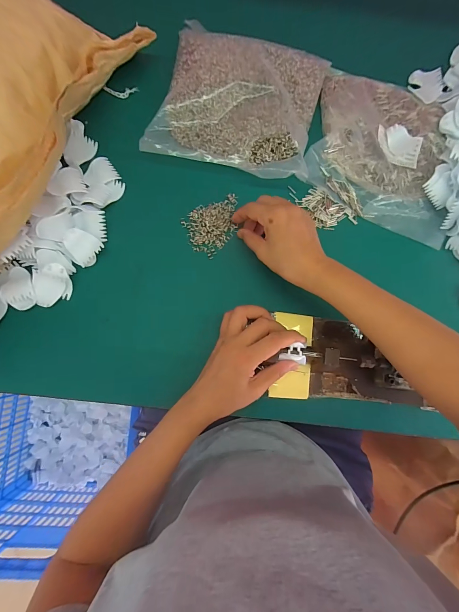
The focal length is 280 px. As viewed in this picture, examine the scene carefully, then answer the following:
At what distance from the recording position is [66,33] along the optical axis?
1.185ft

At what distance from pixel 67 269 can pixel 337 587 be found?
41.2cm

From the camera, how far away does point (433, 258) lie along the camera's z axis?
1.322ft

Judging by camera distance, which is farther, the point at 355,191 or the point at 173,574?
the point at 355,191

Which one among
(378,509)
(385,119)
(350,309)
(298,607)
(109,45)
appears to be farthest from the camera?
(378,509)

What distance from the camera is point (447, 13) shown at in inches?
22.27

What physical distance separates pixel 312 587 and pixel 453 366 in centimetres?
20.6

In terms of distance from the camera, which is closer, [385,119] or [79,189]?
[79,189]

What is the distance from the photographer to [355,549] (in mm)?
212

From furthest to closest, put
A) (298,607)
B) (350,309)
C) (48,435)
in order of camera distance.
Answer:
(48,435) > (350,309) > (298,607)

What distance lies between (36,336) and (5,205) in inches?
6.14

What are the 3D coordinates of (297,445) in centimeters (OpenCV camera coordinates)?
(10.7, 21.9, 44.7)

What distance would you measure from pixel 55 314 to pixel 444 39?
35.47 inches

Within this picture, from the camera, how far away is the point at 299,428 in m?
0.498

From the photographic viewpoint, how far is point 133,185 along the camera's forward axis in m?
0.404

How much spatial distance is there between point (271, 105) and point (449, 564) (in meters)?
0.777

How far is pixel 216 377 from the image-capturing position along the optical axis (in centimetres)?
31.4

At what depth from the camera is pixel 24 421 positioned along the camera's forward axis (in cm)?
94.2

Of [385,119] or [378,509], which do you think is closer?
[385,119]

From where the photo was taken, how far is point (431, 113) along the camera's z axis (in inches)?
16.55

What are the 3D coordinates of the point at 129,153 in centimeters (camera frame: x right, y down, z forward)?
(-14.4, -22.0, 41.0)

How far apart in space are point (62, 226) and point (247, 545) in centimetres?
39.5

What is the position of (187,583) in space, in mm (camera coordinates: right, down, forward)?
(-29, 193, 198)
